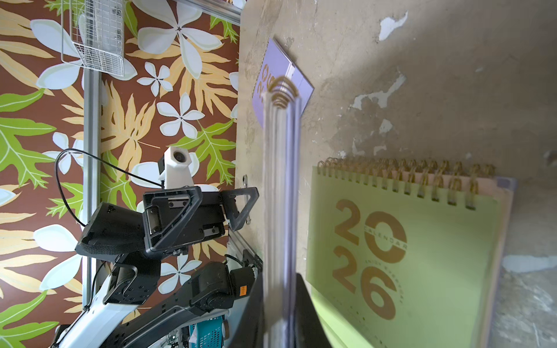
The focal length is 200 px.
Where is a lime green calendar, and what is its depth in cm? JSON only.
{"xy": [403, 239], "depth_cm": 14.0}
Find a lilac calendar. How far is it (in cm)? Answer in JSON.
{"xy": [277, 65], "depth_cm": 39.9}
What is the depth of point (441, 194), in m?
0.12
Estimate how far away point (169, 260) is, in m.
0.68
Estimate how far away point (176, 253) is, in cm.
31.9
